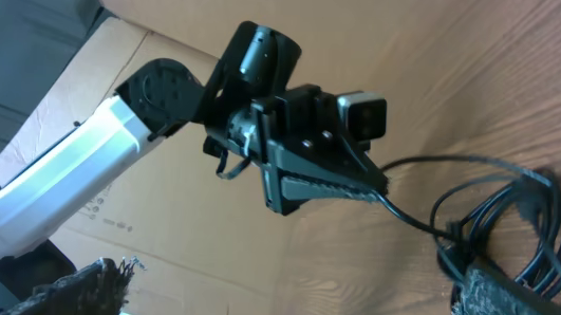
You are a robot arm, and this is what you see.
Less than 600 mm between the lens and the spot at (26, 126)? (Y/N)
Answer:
N
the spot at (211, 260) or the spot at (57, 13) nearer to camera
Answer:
spot at (211, 260)
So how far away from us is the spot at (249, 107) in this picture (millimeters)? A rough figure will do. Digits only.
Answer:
326
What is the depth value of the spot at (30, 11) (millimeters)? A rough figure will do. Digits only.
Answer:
2425
